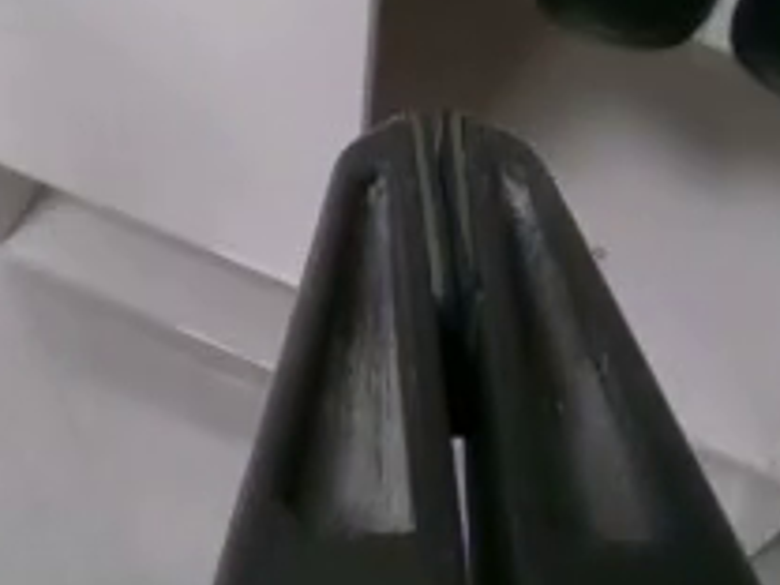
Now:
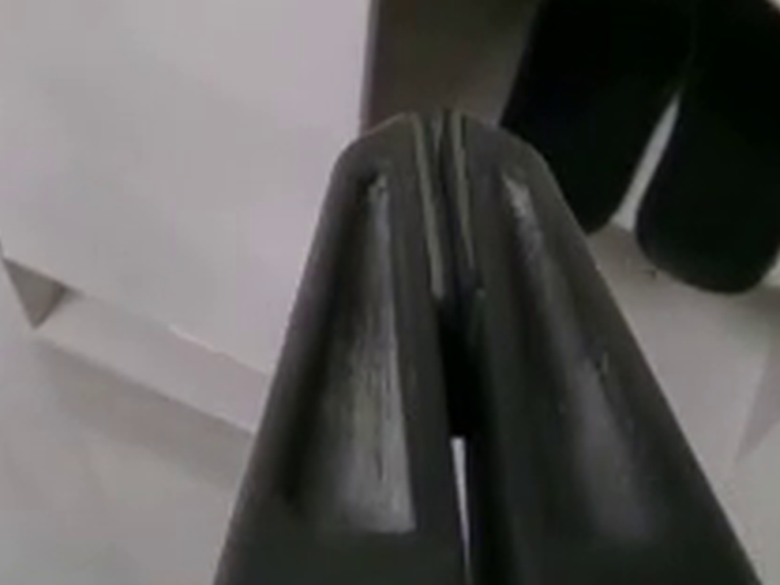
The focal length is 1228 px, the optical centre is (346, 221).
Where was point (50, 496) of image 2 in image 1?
[11, 437]
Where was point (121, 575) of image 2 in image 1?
[91, 524]
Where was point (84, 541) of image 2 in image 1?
[49, 487]
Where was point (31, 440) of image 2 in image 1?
out of view
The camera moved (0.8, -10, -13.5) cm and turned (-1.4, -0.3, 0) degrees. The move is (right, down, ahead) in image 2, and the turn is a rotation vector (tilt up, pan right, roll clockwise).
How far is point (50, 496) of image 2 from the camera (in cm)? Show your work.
Same point in image 1: (11, 437)
Lens distortion: small
With the camera's turn undone = (11, 437) rotated by (1.4, 0.3, 0) degrees = (19, 406)
Disparity in y = 406 - 496 = -90 px
Pixels from centre = 406 - 221 = 185 px
Depth = (focal length * move down - pixels from centre * move ahead) / disparity = (1228 * (-10) - 185 * (-13.5)) / (-90) = (-12280 - (-2497.5)) / (-90) = -9782.5 / (-90) = 108.7 cm
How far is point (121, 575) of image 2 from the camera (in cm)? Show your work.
Same point in image 1: (91, 524)
Lens distortion: small
With the camera's turn undone = (91, 524) rotated by (1.4, 0.3, 0) degrees = (99, 492)
Disparity in y = 492 - 575 = -83 px
Pixels from centre = 492 - 221 = 271 px
Depth = (focal length * move down - pixels from centre * move ahead) / disparity = (1228 * (-10) - 271 * (-13.5)) / (-83) = (-12280 - (-3658.5)) / (-83) = -8621.5 / (-83) = 103.9 cm
